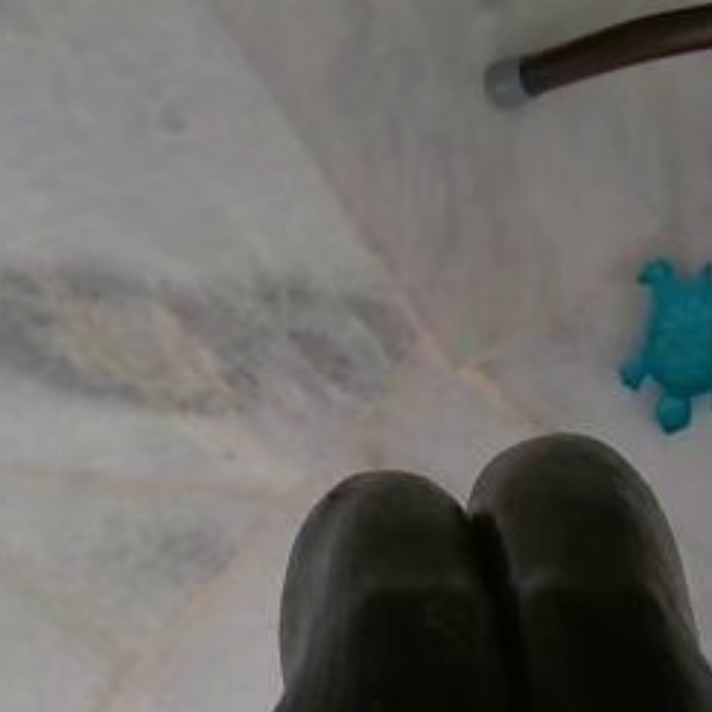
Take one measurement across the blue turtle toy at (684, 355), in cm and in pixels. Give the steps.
True size ~ 9.2 cm
Edge pixels: (662, 429), (711, 267)
Size in the image = sqrt((711 - 662)**2 + (429 - 267)**2) = 169 px
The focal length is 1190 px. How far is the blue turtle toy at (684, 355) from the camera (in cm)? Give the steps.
Depth = focal length * true size / size in the image = 1190 * 9.2 / 169 = 64.8 cm
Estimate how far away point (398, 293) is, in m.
0.668
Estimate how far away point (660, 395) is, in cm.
64.3
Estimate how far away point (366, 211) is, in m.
0.672
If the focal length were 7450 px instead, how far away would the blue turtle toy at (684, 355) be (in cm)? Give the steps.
Depth = focal length * true size / size in the image = 7450 * 9.2 / 169 = 405.6 cm
